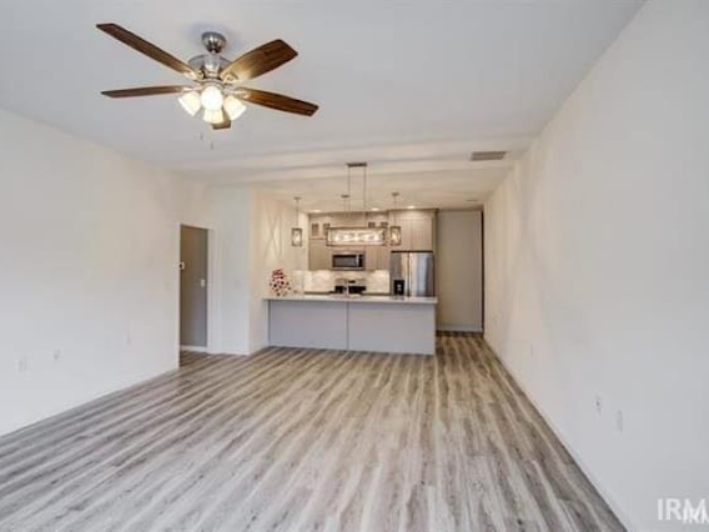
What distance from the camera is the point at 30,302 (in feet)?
11.2

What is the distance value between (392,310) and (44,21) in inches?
211

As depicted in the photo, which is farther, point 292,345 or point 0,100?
point 292,345

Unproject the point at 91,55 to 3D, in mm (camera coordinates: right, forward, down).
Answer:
(-1644, 2405, -1315)

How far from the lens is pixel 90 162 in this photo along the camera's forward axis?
402 cm

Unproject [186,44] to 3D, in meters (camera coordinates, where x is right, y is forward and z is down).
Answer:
(-1.00, 2.31, -1.32)

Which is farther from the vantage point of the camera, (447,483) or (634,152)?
(447,483)

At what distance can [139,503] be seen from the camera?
7.42ft

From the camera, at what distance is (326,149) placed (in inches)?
171

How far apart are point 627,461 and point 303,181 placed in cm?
489

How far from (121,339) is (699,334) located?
4985 millimetres

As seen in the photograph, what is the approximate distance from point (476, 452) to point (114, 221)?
429 cm

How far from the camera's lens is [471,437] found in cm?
324

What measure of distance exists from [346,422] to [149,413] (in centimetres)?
188

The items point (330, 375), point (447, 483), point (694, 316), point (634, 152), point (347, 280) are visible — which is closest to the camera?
point (694, 316)

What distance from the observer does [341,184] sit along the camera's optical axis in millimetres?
6032

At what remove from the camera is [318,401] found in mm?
4088

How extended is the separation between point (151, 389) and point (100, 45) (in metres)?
3.54

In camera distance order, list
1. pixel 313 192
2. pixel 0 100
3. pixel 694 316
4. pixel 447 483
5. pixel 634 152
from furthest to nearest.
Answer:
pixel 313 192, pixel 0 100, pixel 447 483, pixel 634 152, pixel 694 316

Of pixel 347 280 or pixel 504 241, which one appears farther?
pixel 347 280

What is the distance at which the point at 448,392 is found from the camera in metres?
4.41

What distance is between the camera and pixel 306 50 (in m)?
2.38

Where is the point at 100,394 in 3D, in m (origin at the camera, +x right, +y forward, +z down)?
(-2.72, 4.11, 1.37)
